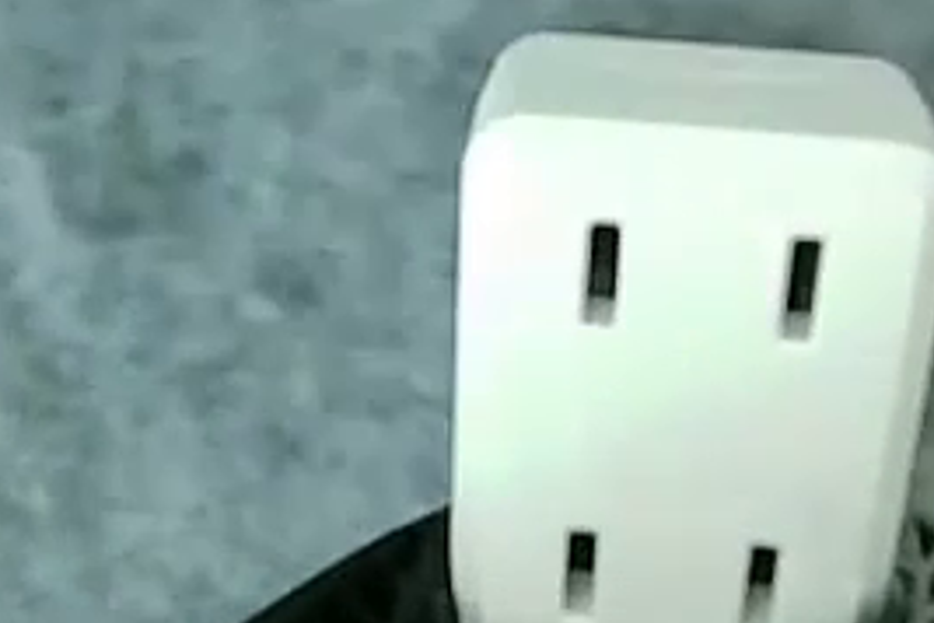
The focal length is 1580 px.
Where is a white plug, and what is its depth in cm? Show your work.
Location: (704, 232)
Endpoints: (455, 401), (915, 438)
Size in pixels = √((915 - 455)² + (438 - 401)²) = 461 px
True size ≈ 3.2 cm
Distance from the camera = focal length · true size / size in pixels = 1580 · 3.2 / 461 = 11.0 cm
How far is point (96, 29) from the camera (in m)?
0.108
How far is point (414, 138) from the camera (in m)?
0.116
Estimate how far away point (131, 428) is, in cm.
12.7
